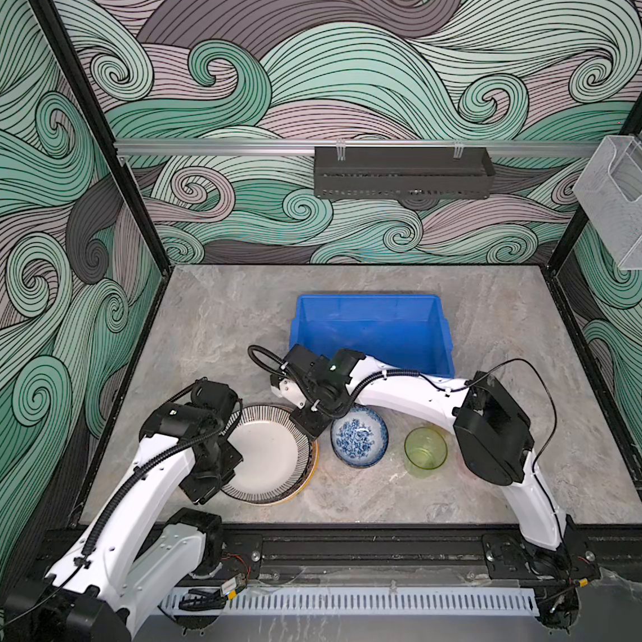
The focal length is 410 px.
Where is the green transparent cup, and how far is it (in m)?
(426, 449), 0.872 m
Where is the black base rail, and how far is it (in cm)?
(623, 552), 76.1 cm
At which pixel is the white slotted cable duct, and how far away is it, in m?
(502, 601), 0.712 m
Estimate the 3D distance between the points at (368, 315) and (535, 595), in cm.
66.0
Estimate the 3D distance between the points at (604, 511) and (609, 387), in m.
0.34
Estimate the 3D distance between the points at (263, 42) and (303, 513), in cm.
93.6
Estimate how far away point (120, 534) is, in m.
0.43
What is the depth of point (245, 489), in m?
0.78
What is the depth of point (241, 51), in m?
0.82
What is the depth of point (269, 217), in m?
1.16
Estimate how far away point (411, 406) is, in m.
0.57
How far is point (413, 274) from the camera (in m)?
1.22
